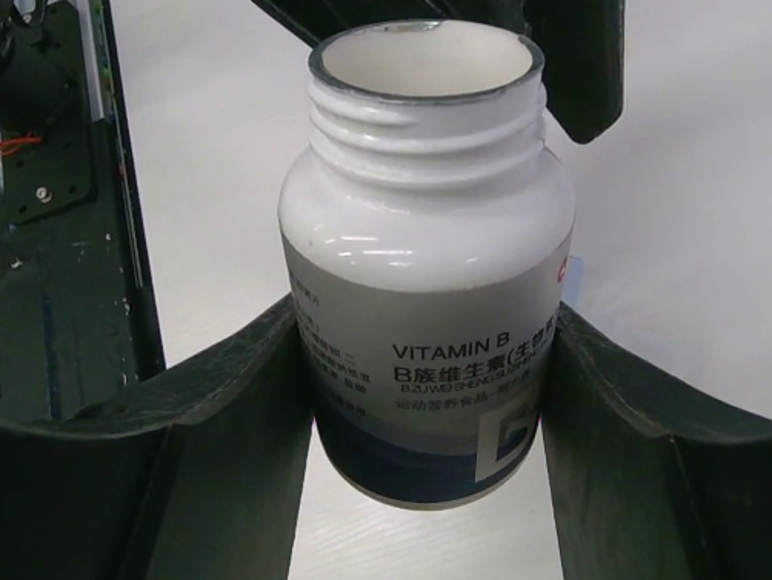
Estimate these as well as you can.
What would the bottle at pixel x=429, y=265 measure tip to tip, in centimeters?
About 8.9 cm.
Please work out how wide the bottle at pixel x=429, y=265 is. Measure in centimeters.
About 4.7 cm.
